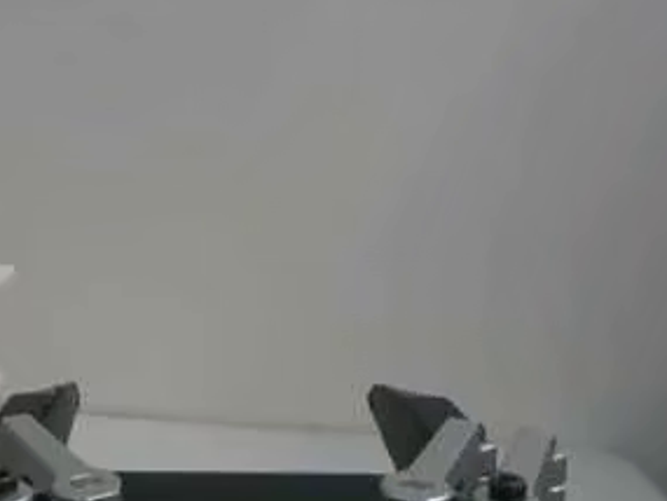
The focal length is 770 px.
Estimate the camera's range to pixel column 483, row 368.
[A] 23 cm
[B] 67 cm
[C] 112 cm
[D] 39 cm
[B]

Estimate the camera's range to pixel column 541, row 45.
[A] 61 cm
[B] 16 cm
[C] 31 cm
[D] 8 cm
[A]

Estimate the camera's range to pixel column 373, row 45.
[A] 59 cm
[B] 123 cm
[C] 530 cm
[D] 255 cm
[A]

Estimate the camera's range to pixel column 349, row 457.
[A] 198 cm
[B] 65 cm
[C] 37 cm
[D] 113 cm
[B]

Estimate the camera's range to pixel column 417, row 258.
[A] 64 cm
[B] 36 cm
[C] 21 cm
[A]

